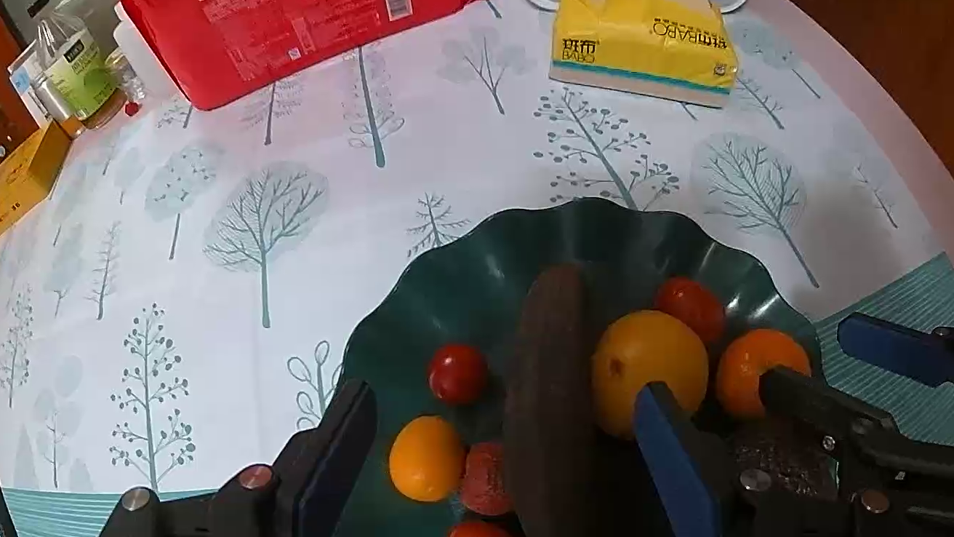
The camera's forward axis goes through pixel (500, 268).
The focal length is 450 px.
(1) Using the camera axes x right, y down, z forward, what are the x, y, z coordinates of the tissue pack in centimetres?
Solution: 9.7, -15.6, 26.9
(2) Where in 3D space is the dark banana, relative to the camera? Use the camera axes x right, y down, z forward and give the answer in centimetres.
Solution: 1.8, 5.2, 15.2
